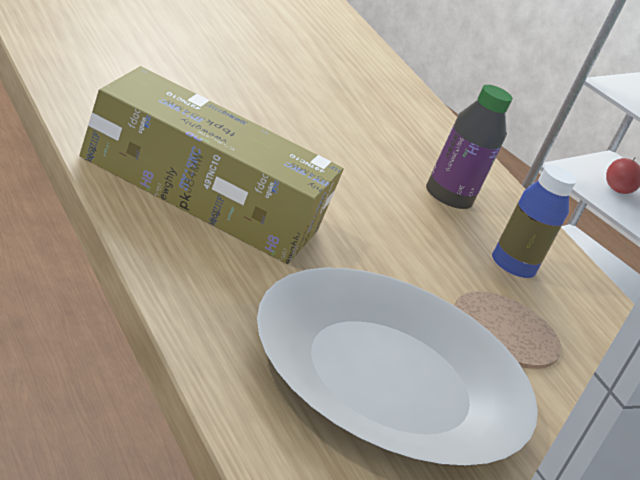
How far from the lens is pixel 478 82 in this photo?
3863mm

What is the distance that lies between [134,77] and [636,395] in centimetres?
65.0

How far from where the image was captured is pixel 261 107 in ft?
4.031

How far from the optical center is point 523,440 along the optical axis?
2.868ft

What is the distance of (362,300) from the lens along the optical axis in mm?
973

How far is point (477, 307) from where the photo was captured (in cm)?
104.1

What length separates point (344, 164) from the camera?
1.188 m

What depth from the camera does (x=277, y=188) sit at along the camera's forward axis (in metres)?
0.975

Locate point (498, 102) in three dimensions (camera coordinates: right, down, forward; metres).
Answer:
(0.163, -0.126, 1.148)

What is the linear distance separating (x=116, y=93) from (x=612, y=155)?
1678mm

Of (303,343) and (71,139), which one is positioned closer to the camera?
(303,343)

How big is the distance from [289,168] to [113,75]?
0.263 m

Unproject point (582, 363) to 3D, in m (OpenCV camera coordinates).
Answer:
(0.216, 0.102, 1.033)

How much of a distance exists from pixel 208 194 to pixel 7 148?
1916 mm

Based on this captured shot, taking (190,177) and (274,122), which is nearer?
(190,177)

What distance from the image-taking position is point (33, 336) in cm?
229.0

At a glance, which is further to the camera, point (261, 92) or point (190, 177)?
point (261, 92)
